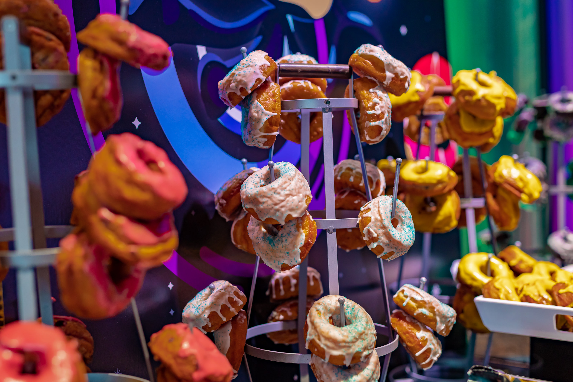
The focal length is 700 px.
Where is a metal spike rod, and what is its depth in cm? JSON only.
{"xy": [395, 187], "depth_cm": 89.1}
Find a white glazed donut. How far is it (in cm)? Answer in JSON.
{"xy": [276, 194], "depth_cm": 82.9}
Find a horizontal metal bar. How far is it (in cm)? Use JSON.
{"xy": [320, 103], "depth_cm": 89.6}
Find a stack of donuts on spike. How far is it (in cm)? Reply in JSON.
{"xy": [119, 225], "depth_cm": 63.6}
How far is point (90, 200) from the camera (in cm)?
64.5
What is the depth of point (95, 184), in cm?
64.2
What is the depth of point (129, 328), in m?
0.93
